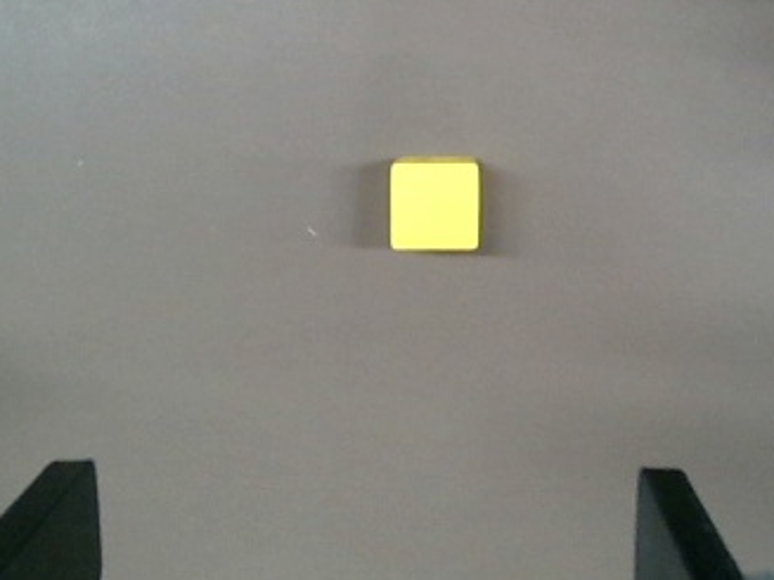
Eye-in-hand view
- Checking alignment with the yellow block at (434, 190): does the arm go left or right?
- right
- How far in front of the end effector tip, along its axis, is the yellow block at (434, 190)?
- 35.6 centimeters
